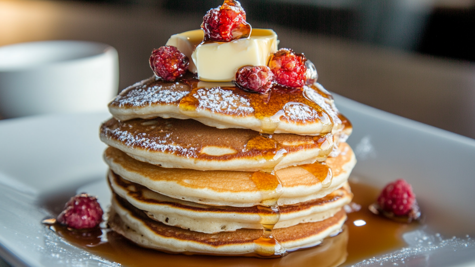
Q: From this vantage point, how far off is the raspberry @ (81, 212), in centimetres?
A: About 30.7 centimetres from the camera.
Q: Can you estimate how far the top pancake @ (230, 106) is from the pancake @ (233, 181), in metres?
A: roughly 0.031 metres
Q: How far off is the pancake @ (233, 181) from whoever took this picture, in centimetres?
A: The pancake @ (233, 181) sits about 27.4 centimetres away.
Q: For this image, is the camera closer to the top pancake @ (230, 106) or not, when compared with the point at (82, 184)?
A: Yes.
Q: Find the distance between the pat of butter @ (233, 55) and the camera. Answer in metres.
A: About 0.283 metres.
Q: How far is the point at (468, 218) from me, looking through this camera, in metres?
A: Around 0.320 metres.
